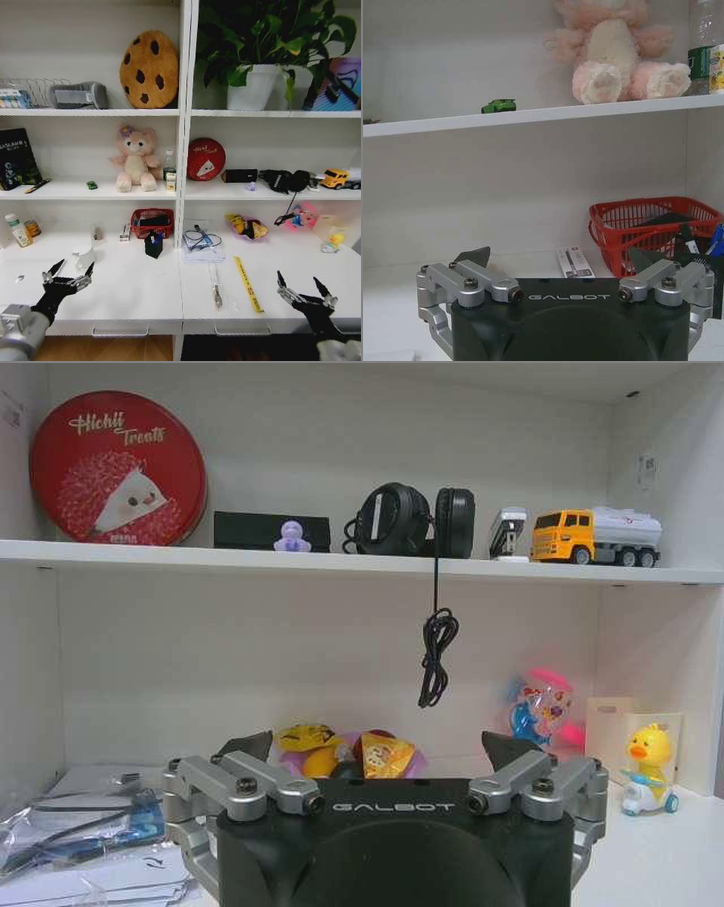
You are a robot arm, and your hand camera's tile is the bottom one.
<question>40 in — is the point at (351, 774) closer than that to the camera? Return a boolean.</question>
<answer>True</answer>
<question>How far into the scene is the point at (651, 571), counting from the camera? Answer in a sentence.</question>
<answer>The range from the camera to the point at (651, 571) is 24.5 in.</answer>
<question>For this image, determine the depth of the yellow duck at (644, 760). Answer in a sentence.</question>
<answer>The camera is separated from the yellow duck at (644, 760) by 24.3 in.</answer>
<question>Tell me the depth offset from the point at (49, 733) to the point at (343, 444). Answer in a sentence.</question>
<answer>The additional distance from the camera to the point at (343, 444), beyond the point at (49, 733), is 3.8 in.</answer>
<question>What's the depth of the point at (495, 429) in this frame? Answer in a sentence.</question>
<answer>From the viewpoint of this photo, the point at (495, 429) is 31.2 in away.</answer>
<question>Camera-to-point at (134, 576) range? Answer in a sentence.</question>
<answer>From where the picture was taken, the point at (134, 576) is about 26.9 in away.</answer>
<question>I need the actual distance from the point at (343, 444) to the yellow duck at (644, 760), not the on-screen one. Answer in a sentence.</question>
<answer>distance from the point at (343, 444) to the yellow duck at (644, 760) is roughly 26.1 in</answer>
